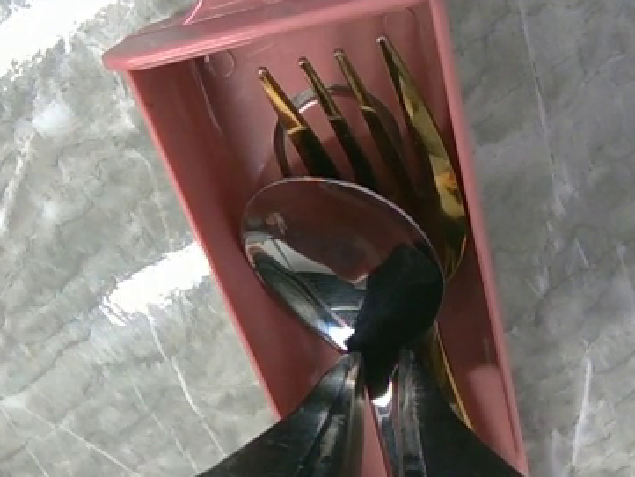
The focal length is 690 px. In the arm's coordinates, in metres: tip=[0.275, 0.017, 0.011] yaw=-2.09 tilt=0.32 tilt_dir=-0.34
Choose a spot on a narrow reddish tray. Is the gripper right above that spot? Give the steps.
Narrow reddish tray: pixel (197, 97)
Going straight down, the gripper lands at: (379, 369)
Offset right in the picture ≈ -0.028 m
Offset up in the picture ≈ 0.060 m
Picture right, in the arm's axes = (cos(yaw), sin(yaw)) = (cos(-2.09), sin(-2.09)) = (-0.496, -0.868)
Picture up, in the arm's axes = (-sin(yaw), cos(yaw)) = (0.868, -0.496)
Move = offset right * picture right + offset up * picture up = -0.028 * (-0.496, -0.868) + 0.060 * (0.868, -0.496) = (0.066, -0.005) m
Target = tip + move = (0.275, 0.017) + (0.066, -0.005) = (0.341, 0.012) m
Distance to move = sqrt(0.066^2 + (-0.005)^2) = 0.066 m
Lined up (within 0.02 m)? 0.066 >= 0.02, so no
